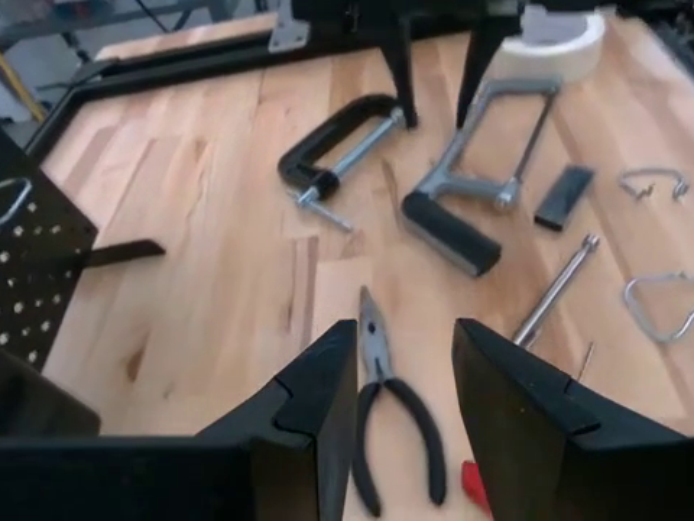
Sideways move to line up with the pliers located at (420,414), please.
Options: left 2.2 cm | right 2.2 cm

right 2.2 cm

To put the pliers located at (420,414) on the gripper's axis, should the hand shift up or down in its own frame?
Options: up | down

down

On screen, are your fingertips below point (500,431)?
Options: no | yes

no

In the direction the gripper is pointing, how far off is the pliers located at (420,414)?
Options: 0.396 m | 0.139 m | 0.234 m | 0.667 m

0.139 m

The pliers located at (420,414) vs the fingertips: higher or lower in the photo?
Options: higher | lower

lower

